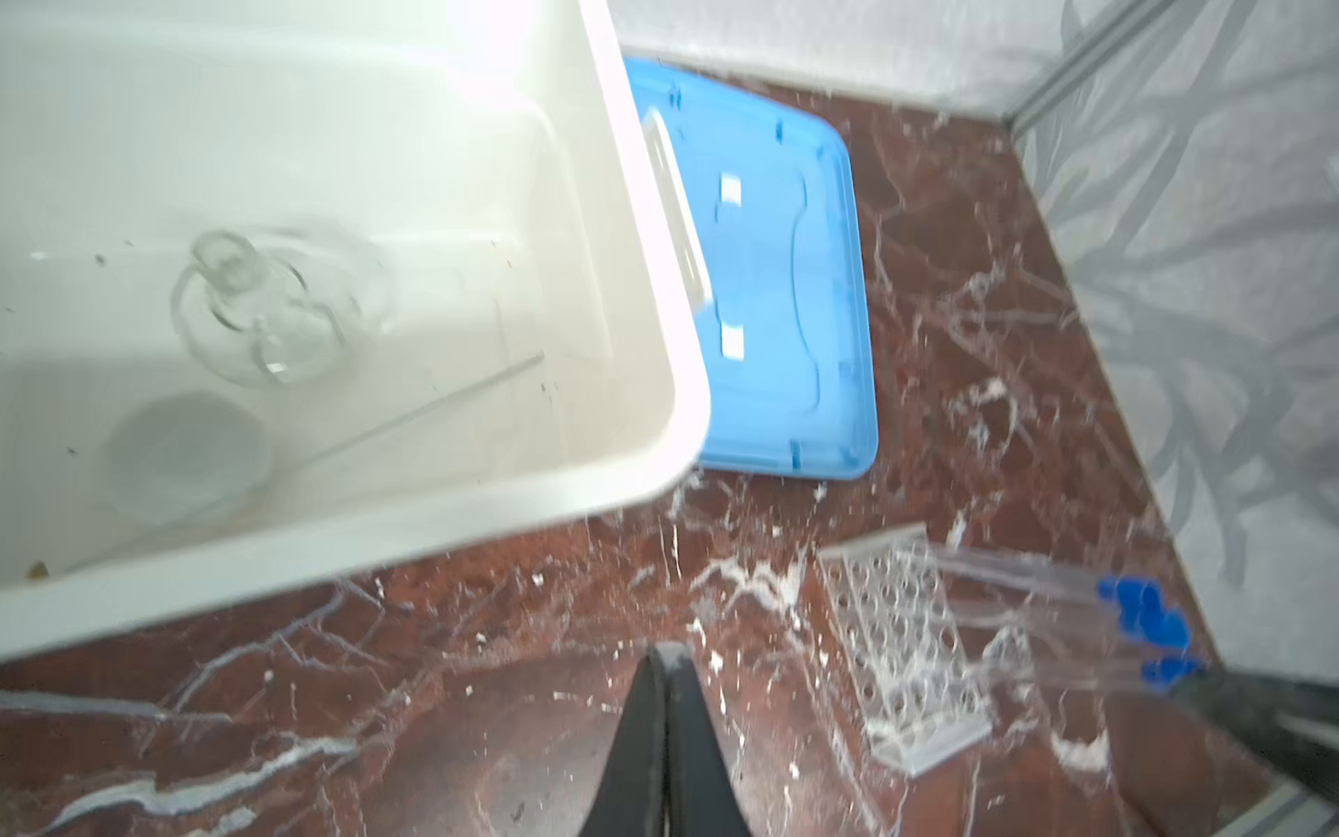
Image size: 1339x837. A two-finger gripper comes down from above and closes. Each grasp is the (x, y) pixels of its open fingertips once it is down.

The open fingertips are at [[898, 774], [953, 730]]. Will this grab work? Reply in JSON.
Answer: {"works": false, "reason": "finger_hits_object"}

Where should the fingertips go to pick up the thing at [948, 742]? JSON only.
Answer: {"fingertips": [[914, 704], [940, 800]]}

